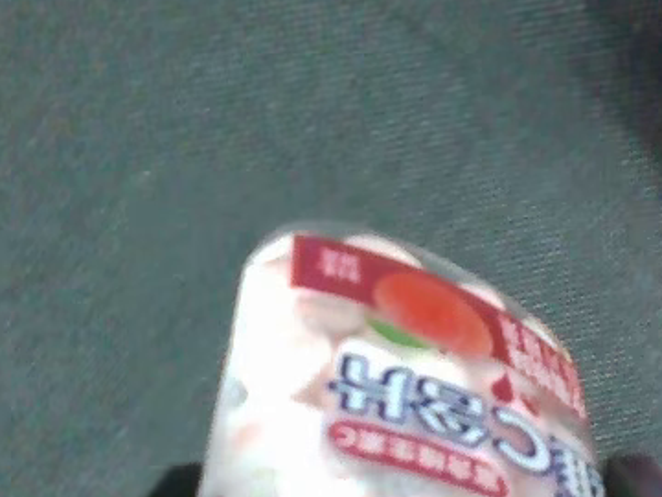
depth reading for the spot at pixel 422,407 = 98 mm
range to the spot at pixel 539,462 = 100 mm
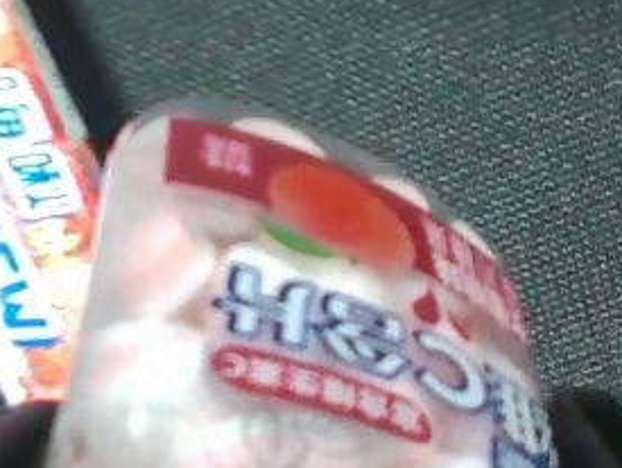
depth reading for the bottle at 299,401 = 94 mm
range to the spot at pixel 611,1 = 227 mm
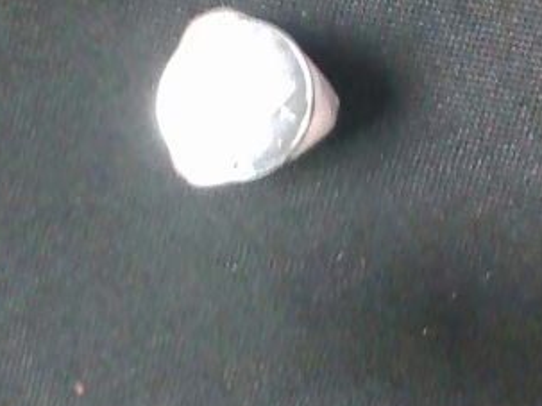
depth reading for the bottle at 233,99 = 231 mm
range to the spot at pixel 296,115 = 231 mm
